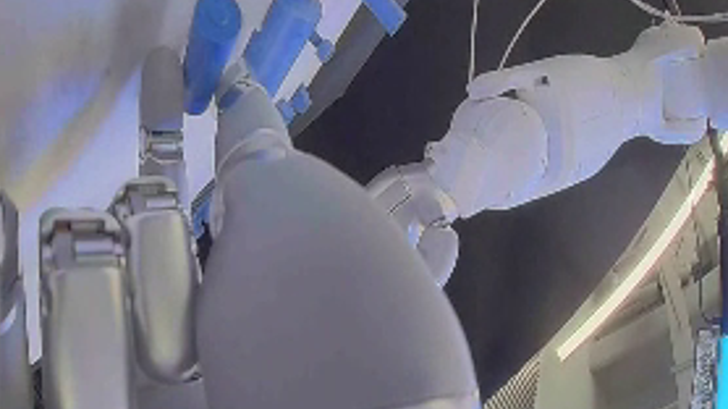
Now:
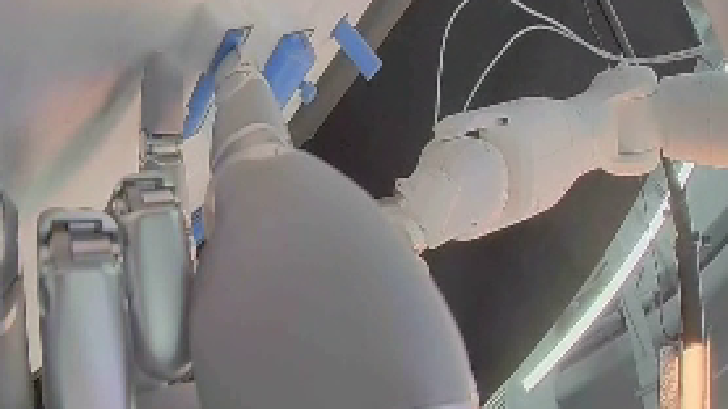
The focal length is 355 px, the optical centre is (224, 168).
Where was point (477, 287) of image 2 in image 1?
[513, 256]
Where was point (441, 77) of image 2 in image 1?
[475, 31]
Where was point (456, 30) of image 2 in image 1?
out of view
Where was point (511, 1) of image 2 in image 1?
out of view
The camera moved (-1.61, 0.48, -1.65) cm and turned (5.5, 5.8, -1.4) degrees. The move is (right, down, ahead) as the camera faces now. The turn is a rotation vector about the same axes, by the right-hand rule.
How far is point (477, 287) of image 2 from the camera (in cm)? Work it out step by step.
Match in image 1: (513, 256)
Lens distortion: too large to triangulate
Depth ≈ 82.6 cm
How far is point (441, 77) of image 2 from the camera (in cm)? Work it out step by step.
Match in image 1: (475, 31)
Lens distortion: too large to triangulate
Depth ≈ 65.6 cm
